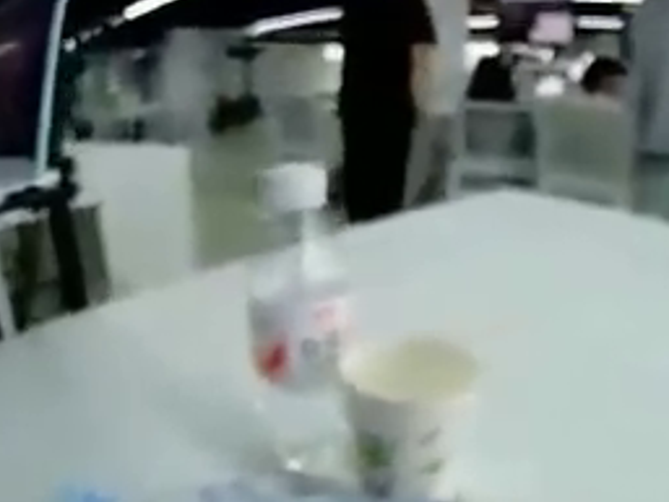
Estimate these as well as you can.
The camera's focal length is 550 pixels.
Is the cup small enough across to fit a 1.4 inches opening?
(A) No
(B) Yes
(A) No
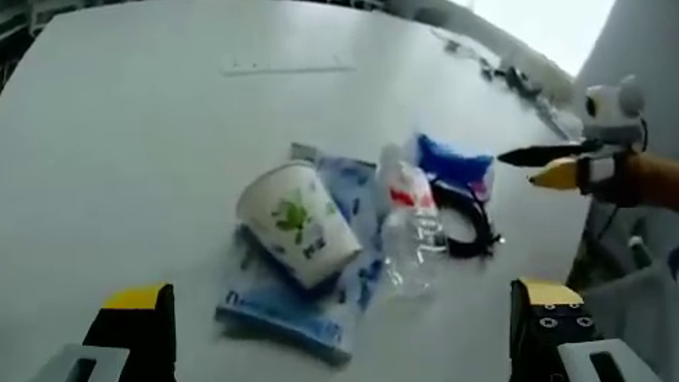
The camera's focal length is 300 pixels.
Is the paper cup small enough across to fit a 1 inch opening?
(A) No
(B) Yes
(A) No
